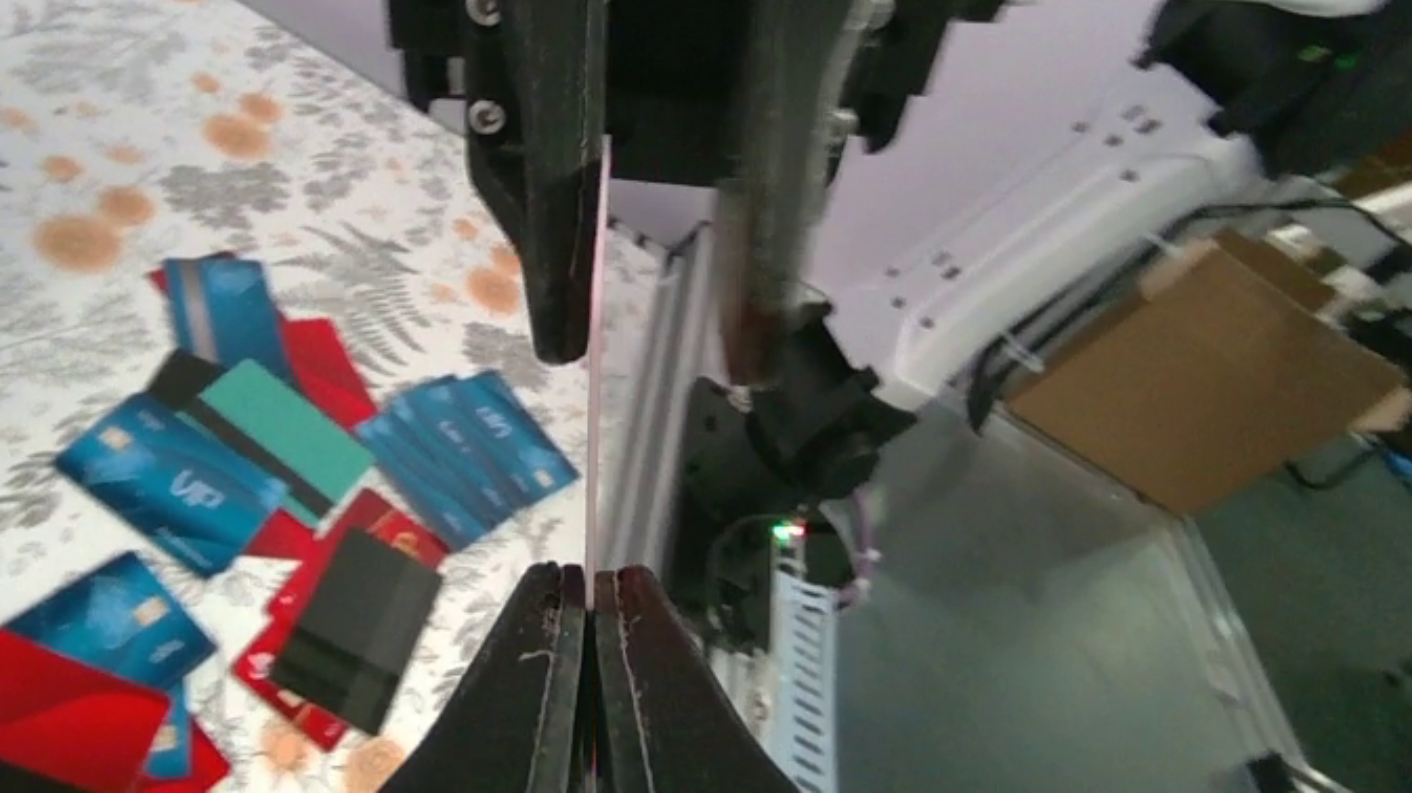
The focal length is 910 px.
Input: If this photo were cut into a left photo and a right photo, which one, left or right, would the teal card at (246, 410) mostly fit into?
Output: left
Input: Ranking the objects by how close they appear to the image's bottom edge, closest first, does the teal card at (246, 410) rank above the black card at (351, 645)?
Output: no
Input: Suppose the teal card at (246, 410) gets nudged to the right in the picture; would it end up more centred?
Output: yes
Input: Which side edge of the image, right or left, would the blue VIP card at (166, 477) reach first if pushed sideways along the shortest route out?
Output: left
Input: If you rotated this photo by 180 degrees, would the black card at (351, 645) be the higher of the two, compared with the blue VIP card at (166, 477)?
Output: yes
